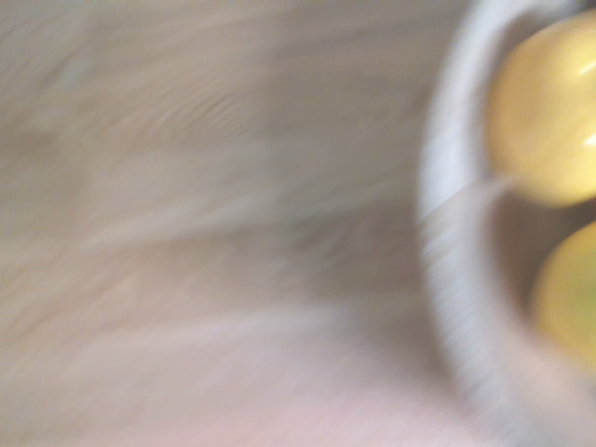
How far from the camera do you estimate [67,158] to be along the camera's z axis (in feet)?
1.11

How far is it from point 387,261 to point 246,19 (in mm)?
172

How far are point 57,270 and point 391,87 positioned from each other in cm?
22.4

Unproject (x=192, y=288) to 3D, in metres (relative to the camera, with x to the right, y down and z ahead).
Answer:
(-0.060, 0.036, 0.320)

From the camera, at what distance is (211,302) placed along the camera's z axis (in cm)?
31.8

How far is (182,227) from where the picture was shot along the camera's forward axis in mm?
327

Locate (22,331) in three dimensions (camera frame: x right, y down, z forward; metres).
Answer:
(-0.154, 0.059, 0.319)

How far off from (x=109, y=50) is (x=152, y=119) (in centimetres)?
5.3

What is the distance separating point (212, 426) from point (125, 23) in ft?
0.81

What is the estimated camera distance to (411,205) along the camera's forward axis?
0.33 m

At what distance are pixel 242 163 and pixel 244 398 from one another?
0.13 meters

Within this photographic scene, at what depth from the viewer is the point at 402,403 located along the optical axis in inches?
11.94

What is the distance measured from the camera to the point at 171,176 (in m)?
0.34

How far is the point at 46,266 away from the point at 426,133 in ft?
0.77

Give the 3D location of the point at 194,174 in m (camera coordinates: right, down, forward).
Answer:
(-0.061, -0.030, 0.334)

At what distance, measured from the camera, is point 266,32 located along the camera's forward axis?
349 millimetres

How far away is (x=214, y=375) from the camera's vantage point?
1.022ft

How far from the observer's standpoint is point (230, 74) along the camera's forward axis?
34.5cm
